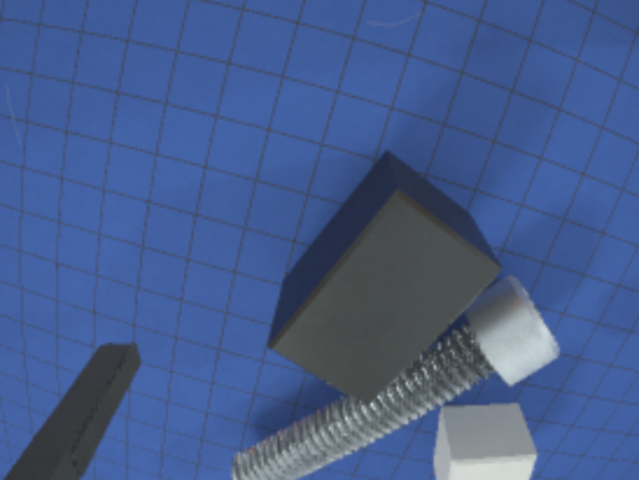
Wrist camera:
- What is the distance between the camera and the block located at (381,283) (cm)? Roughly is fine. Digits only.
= 13
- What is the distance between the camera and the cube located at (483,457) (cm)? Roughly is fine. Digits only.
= 16
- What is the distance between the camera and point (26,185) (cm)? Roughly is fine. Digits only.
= 17
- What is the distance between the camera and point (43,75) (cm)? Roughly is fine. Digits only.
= 15
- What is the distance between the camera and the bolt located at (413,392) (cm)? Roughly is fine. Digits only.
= 16
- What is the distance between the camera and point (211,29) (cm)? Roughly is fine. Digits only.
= 14
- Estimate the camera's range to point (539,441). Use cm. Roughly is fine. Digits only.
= 20
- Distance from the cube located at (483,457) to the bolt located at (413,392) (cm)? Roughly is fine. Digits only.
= 4
